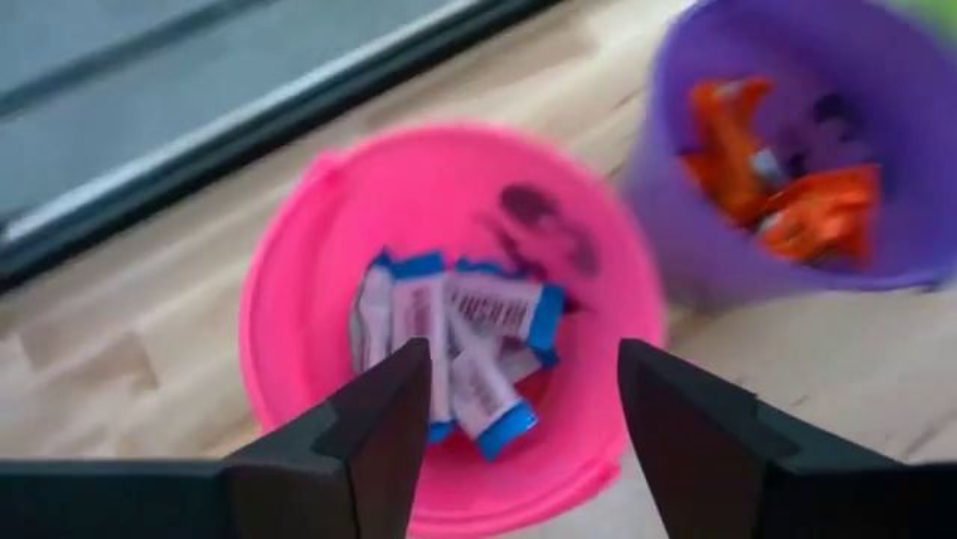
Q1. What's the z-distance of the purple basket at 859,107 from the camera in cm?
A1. 24.5

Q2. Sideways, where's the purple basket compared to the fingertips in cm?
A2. 18.2 to the right

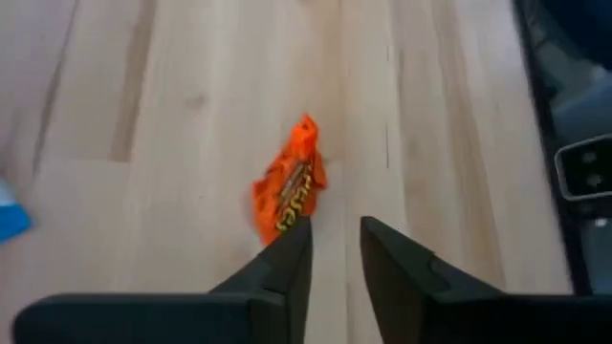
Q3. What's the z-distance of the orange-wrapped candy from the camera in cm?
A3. 17.2

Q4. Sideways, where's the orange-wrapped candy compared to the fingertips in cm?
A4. 2.0 to the left

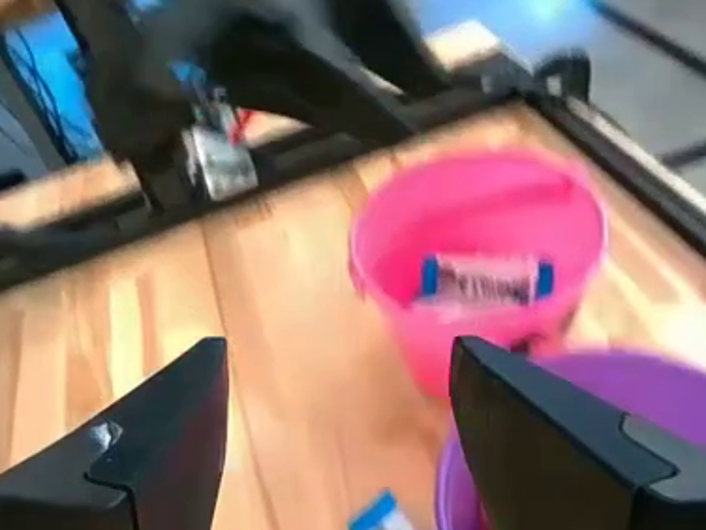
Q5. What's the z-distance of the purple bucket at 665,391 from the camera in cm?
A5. 27.7

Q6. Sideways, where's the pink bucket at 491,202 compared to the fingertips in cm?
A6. 12.3 to the right

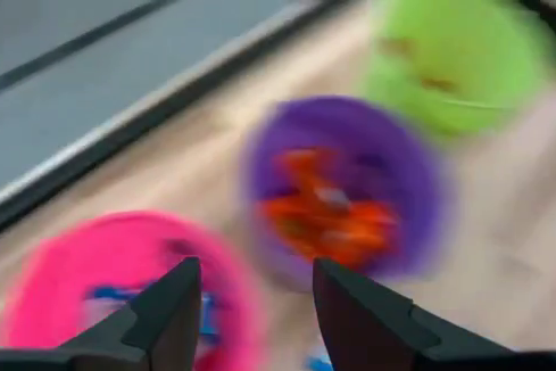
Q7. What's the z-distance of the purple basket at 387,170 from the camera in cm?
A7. 31.0

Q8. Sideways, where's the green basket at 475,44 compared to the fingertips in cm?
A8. 24.2 to the right

